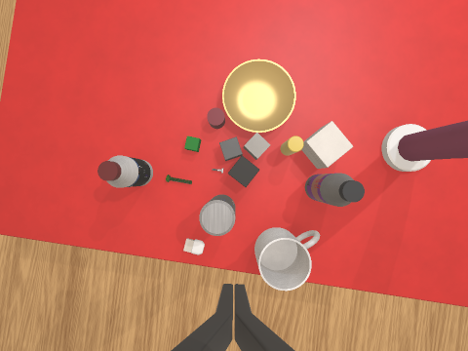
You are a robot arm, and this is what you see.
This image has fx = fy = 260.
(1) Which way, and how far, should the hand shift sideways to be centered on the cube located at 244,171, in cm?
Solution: right: 1.9 centimeters
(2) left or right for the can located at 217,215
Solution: left
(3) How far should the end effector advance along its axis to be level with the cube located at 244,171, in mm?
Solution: 331 millimeters
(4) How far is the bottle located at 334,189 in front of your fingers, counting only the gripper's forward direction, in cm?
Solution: 24.5 centimeters
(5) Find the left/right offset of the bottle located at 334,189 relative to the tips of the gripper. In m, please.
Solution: right: 0.148 meters
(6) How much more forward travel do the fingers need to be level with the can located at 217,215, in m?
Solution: 0.239 meters
